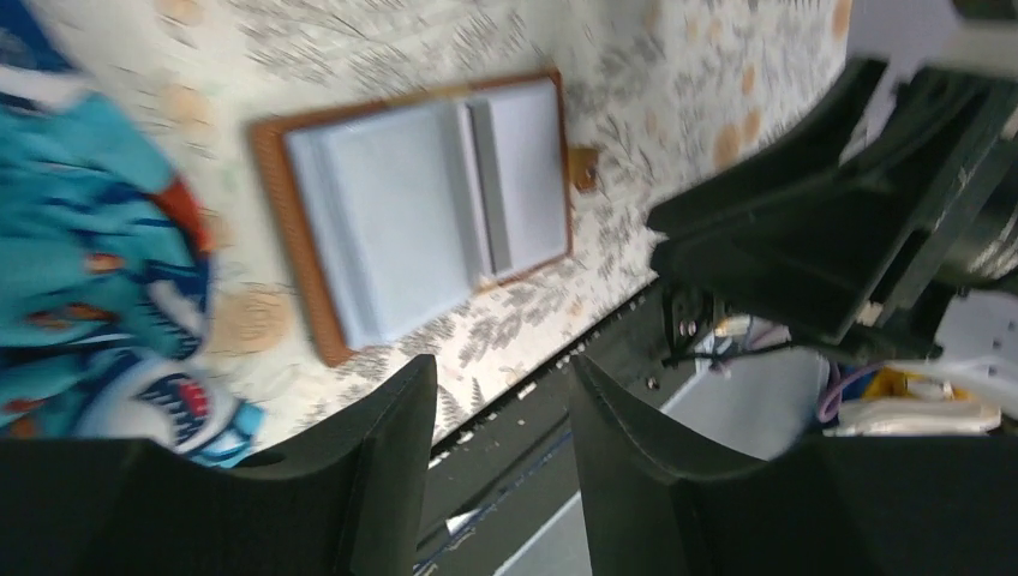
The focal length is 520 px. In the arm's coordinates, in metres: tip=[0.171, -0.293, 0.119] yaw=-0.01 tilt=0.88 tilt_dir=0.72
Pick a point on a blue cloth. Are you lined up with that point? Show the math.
Blue cloth: at (103, 239)
Going straight down, the gripper lands at: (358, 284)
Gap right in the picture ≈ -0.079 m
Gap up in the picture ≈ 0.032 m
Picture right, in the arm's axes = (cos(yaw), sin(yaw)) = (cos(-0.01), sin(-0.01)) = (1.000, -0.010)
Picture up, in the arm's axes = (-sin(yaw), cos(yaw)) = (0.010, 1.000)
Move = gap right · picture right + gap up · picture up = -0.079 · (1.000, -0.010) + 0.032 · (0.010, 1.000) = (-0.079, 0.033) m
New position = tip + move = (0.171, -0.293) + (-0.079, 0.033) = (0.092, -0.260) m
Distance to move = √((-0.079)² + 0.033²) = 0.086 m
Lined up (within 0.02 m)? 0.086 ≥ 0.02, so no
